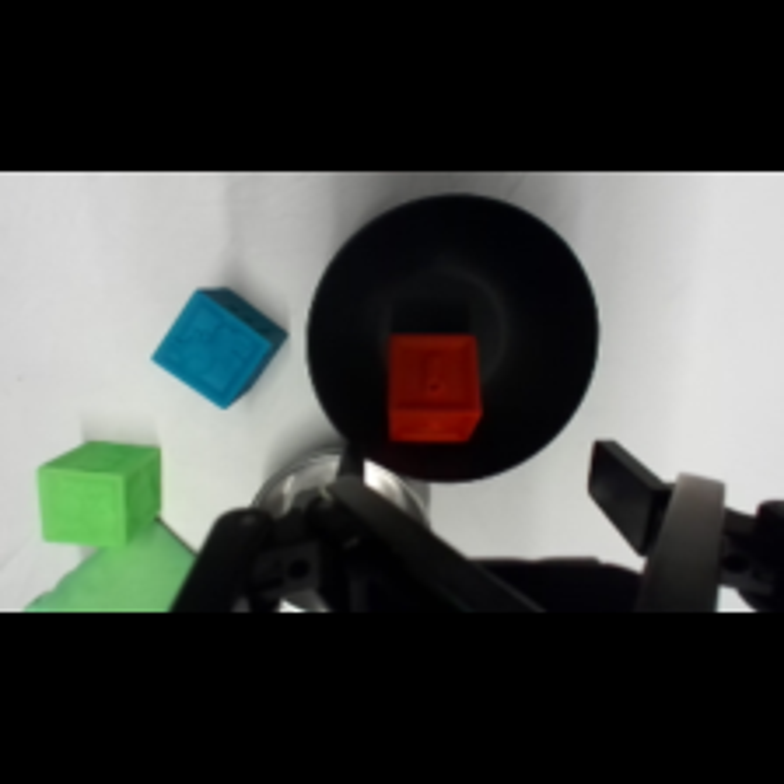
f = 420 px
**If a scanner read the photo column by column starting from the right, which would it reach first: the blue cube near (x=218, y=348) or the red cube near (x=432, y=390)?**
the red cube

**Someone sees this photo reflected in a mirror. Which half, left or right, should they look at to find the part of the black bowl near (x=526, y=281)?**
left

